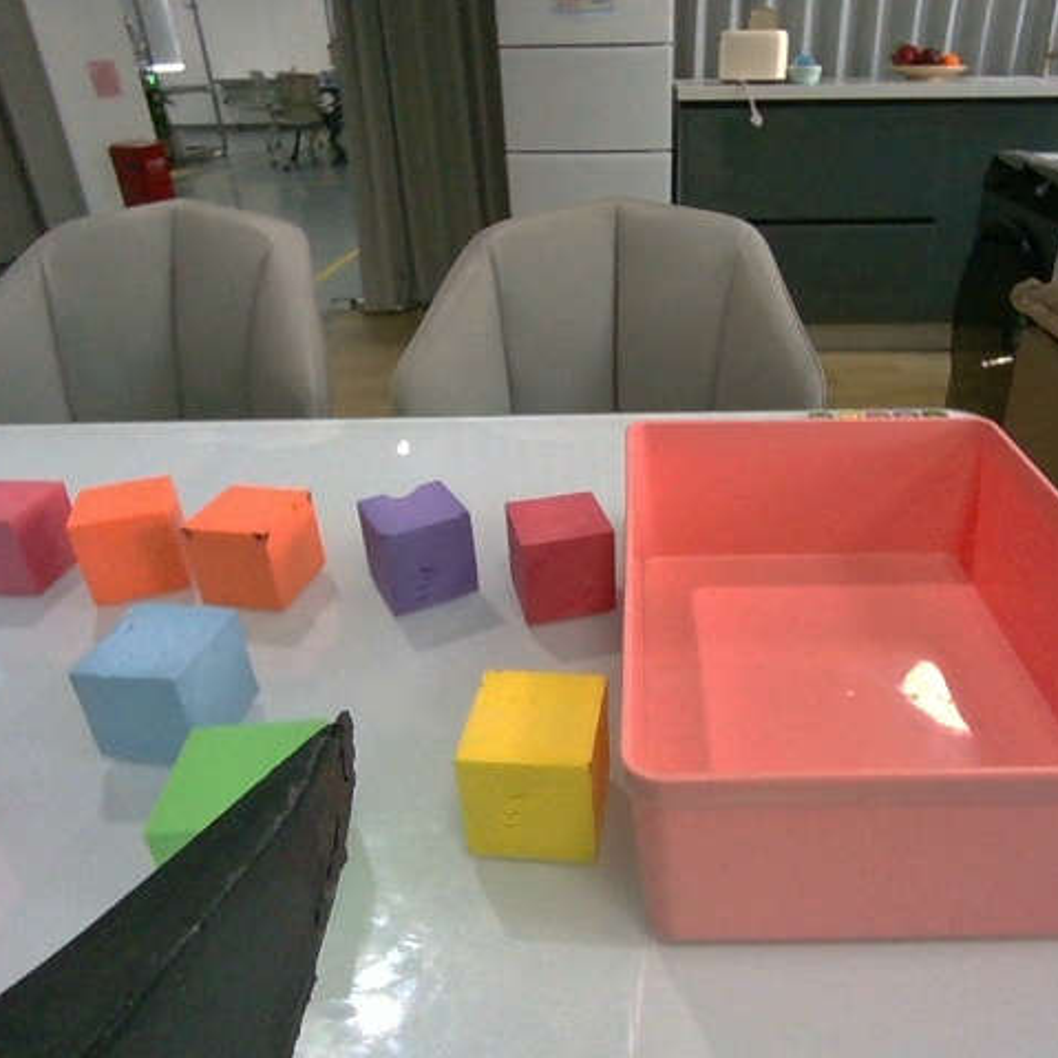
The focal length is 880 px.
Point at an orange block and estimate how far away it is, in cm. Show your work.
Pixel: (252, 540)
Endpoints: (186, 547), (321, 547)
Apparent span = 321 - 186 = 135 px
Real span ~ 8.7 cm
Distance = focal length * real span / apparent span = 880 * 8.7 / 135 = 56.7 cm
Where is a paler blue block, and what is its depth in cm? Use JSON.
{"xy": [171, 672], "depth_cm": 43.2}
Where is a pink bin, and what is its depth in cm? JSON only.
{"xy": [882, 628], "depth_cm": 55.4}
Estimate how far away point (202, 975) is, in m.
0.070
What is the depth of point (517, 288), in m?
1.027
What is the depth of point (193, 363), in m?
1.077
